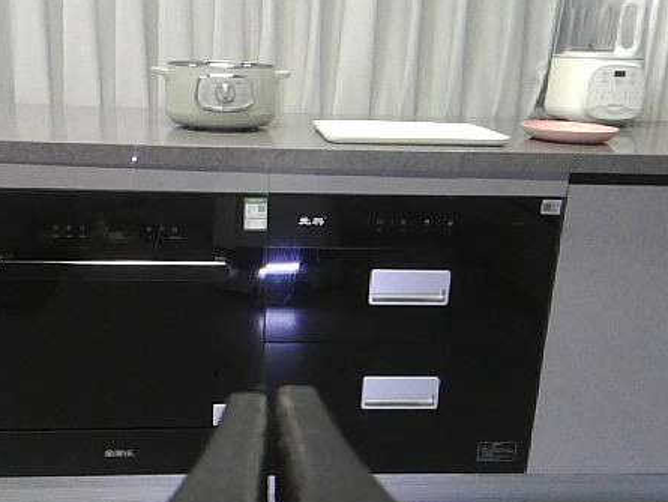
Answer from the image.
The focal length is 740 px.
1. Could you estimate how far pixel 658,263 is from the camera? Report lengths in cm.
Approximately 157.5 centimeters.
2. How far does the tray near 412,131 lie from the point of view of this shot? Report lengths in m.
Approximately 1.621 meters.
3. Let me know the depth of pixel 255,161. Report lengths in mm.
Approximately 1381 millimeters.
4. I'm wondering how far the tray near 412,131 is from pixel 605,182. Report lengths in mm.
Approximately 396 millimeters.
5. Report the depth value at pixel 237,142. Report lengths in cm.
Approximately 143.9 centimeters.
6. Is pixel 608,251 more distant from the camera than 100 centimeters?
Yes.
